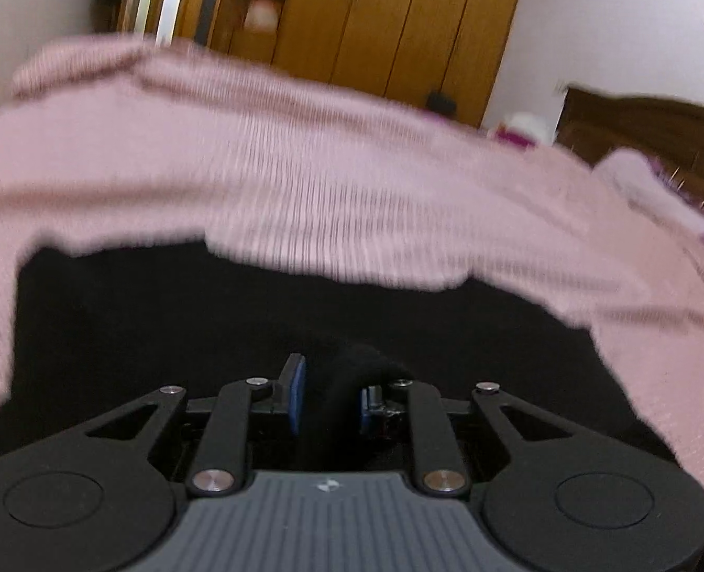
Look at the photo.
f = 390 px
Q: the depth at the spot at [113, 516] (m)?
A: Estimated at 0.045m.
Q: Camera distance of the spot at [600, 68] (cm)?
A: Around 168.7cm.
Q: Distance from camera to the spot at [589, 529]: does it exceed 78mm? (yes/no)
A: No.
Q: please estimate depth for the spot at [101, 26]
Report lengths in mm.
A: About 2079mm.
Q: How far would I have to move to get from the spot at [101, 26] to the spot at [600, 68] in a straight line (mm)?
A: It's about 3482mm.
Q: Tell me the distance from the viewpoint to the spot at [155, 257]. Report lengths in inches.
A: It's 9.2in away.
